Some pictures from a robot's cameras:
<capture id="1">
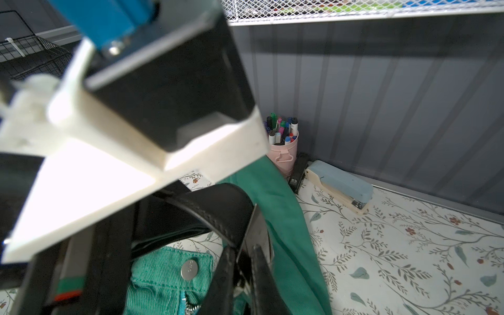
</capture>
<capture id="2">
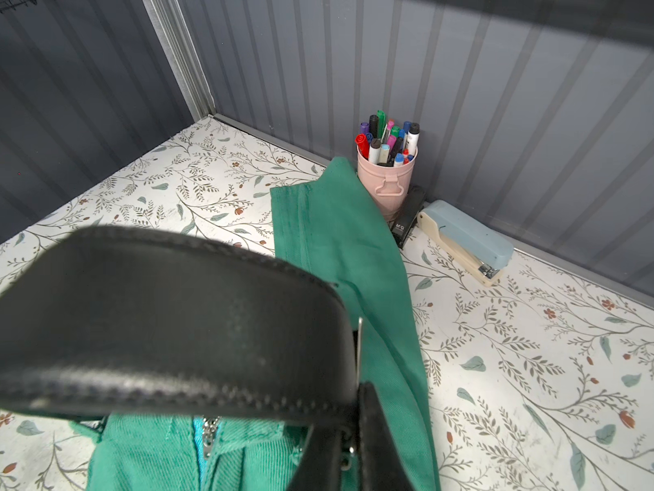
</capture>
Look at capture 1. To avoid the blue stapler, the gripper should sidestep left.
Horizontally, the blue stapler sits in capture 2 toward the right.
